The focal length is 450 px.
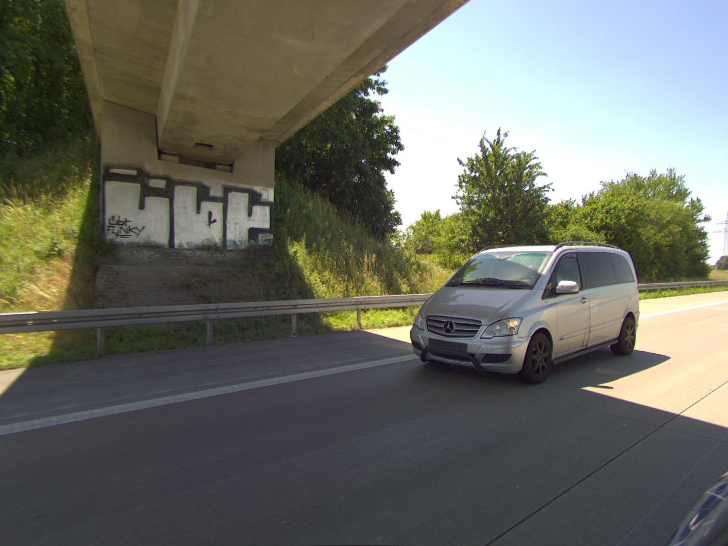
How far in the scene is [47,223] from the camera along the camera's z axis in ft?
42.9

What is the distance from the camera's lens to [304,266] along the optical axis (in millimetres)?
15163

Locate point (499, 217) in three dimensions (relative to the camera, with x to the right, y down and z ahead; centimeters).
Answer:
(941, -374, 3157)

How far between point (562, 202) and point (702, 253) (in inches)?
1129

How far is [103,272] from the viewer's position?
11728 millimetres

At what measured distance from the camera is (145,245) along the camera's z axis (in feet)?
45.7

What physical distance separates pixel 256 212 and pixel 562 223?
2473 centimetres

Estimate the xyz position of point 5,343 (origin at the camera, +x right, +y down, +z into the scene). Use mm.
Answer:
(-6674, 1267, 8320)

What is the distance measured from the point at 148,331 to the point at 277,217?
29.6 ft

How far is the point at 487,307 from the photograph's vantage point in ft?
20.7

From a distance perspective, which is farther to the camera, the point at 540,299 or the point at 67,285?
the point at 67,285

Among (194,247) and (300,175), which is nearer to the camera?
(194,247)

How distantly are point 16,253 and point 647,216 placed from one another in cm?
4238

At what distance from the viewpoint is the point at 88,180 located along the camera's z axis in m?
15.5

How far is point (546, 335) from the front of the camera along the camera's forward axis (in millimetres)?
6058

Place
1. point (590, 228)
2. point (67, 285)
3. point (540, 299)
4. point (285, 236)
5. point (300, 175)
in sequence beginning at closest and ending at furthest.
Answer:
point (540, 299)
point (67, 285)
point (285, 236)
point (300, 175)
point (590, 228)

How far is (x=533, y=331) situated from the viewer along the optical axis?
19.4 feet

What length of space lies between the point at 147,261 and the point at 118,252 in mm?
830

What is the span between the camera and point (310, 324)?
42.4 feet

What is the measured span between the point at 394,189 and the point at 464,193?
15.7 meters

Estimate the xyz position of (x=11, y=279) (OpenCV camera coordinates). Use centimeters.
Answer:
(-795, 14, 1008)

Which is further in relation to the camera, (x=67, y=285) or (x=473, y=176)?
(x=473, y=176)

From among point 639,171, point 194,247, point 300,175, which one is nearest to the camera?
point 194,247
